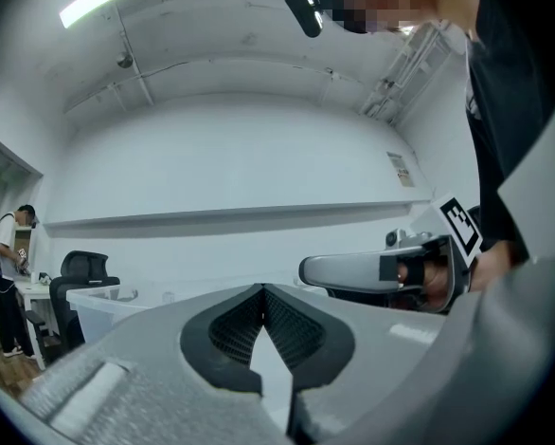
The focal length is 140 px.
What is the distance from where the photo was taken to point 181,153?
1044 millimetres

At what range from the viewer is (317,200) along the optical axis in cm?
118.2

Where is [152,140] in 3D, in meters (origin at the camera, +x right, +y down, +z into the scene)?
(-1.266, -0.820, 1.010)

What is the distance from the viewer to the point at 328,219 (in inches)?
51.59

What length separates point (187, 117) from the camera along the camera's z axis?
45.68 inches

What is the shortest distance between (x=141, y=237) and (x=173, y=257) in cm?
37.6

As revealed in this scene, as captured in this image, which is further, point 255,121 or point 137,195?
point 255,121

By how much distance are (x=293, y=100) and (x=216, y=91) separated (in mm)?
1023

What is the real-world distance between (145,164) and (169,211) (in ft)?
1.95

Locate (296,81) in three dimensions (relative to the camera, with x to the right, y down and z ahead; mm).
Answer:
(288, -1805, 1359)

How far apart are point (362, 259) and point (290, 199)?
1.05m

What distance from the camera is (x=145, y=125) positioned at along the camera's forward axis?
3.381 feet

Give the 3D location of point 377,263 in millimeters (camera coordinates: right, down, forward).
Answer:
(76, 32, 97)

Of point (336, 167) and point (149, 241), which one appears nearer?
point (149, 241)

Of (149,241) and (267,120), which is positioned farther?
(267,120)

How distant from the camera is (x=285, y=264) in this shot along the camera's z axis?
1129mm

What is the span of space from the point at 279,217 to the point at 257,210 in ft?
0.72

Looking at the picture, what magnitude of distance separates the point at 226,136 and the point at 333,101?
1.75m

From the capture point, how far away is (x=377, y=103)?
1649mm

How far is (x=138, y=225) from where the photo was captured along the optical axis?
947 millimetres

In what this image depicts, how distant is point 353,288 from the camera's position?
0.10 m
